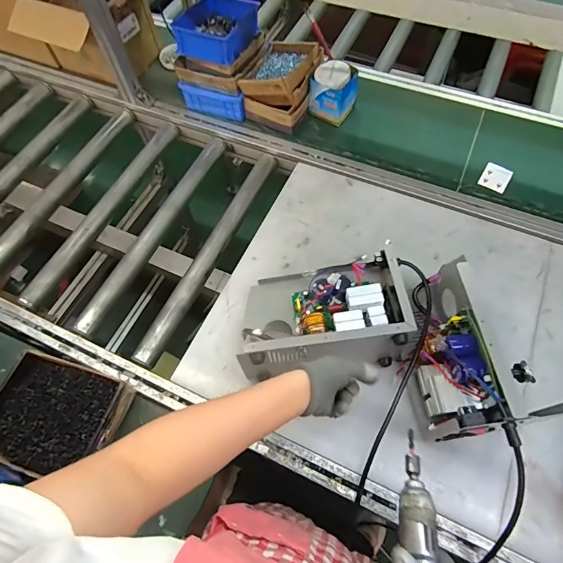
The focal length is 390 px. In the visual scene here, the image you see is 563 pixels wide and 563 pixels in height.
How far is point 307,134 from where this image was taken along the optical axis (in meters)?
1.00

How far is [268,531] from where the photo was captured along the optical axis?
48.1 centimetres

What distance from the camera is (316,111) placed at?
98.3 centimetres

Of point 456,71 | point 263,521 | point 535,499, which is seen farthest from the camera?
point 456,71

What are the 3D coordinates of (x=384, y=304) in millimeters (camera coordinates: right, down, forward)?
(167, 37, 633)

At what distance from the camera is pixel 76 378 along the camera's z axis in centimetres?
68.0

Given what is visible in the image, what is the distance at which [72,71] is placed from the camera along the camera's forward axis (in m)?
1.15

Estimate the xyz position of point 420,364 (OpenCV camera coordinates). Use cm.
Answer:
(23.6, 14.0, 66.0)

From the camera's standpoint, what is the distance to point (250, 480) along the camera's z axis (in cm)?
122.4

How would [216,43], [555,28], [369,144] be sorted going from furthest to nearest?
1. [369,144]
2. [216,43]
3. [555,28]

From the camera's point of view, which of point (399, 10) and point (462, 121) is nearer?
point (399, 10)

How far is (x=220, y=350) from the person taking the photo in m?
0.75

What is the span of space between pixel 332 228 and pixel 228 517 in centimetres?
58.7

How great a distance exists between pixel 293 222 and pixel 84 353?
511mm

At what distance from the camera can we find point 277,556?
43.8cm

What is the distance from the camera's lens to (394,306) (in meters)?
0.62

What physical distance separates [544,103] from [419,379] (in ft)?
2.94

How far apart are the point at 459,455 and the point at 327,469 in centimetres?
21.8

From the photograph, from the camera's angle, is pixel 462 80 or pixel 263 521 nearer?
pixel 263 521

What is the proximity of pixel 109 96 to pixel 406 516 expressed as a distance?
1271 millimetres

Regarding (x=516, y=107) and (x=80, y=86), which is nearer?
(x=516, y=107)

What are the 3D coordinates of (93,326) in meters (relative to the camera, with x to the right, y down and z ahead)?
(-0.393, 0.094, 0.815)

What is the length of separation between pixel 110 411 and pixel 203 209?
1.11 m
